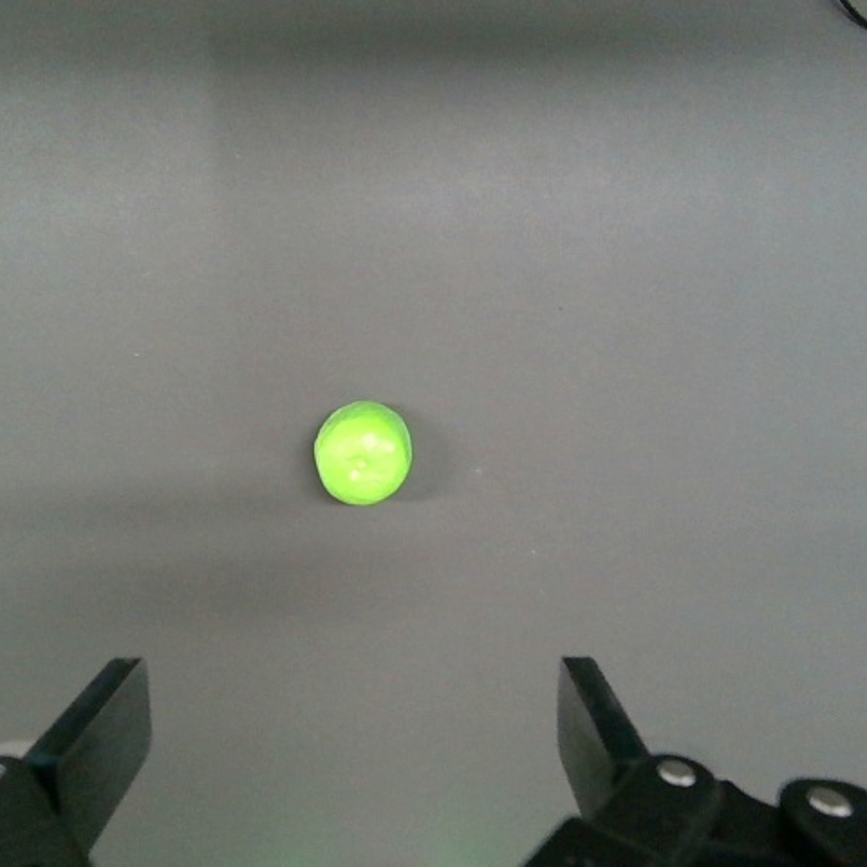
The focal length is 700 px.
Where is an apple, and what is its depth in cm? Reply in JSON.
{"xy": [362, 452], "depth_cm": 51.3}
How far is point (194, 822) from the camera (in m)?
0.657
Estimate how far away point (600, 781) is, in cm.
11.8
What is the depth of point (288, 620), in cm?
61.2
